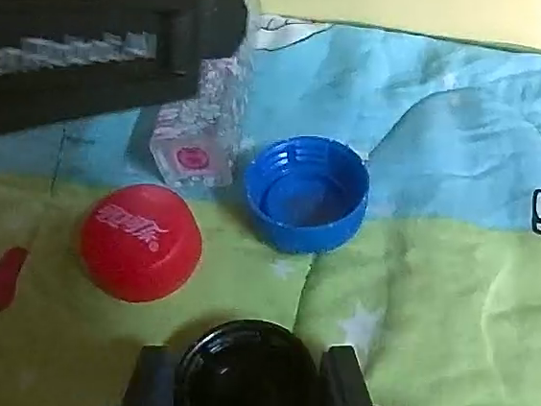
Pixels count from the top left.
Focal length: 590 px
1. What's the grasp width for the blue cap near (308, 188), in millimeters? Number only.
30
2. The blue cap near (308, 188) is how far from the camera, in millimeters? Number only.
154
